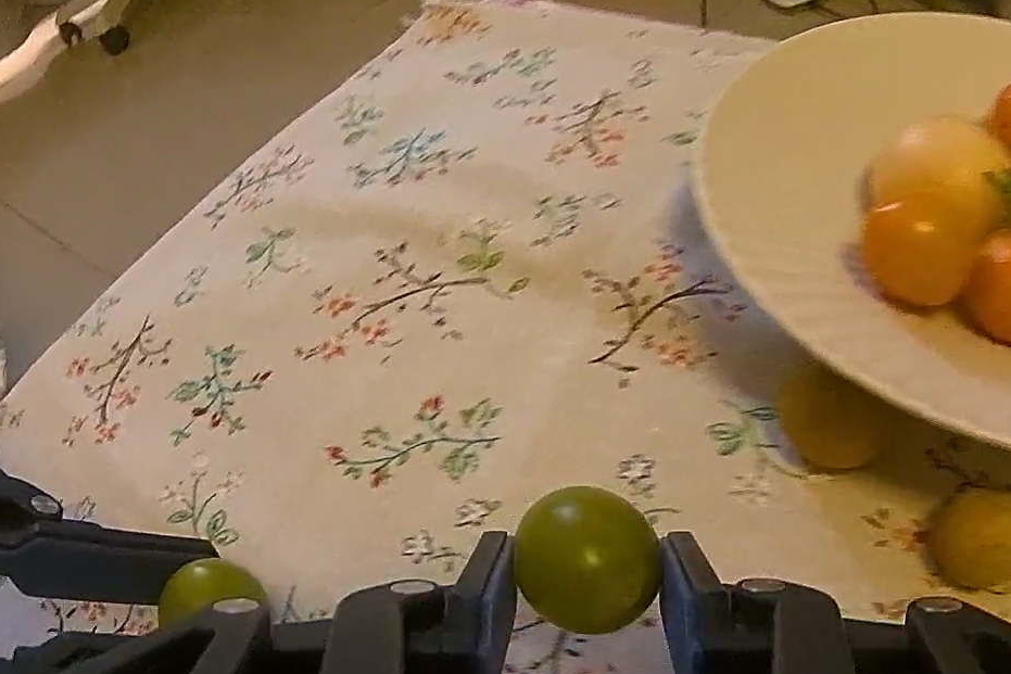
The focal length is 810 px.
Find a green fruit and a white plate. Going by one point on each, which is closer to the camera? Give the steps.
Green fruit: pixel (583, 547), depth ≈ 13.0 cm
White plate: pixel (788, 140), depth ≈ 25.9 cm
Depths: 13.0 < 25.9
Answer: green fruit
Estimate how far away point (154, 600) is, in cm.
16.4
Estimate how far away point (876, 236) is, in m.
0.211
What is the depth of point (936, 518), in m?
0.192
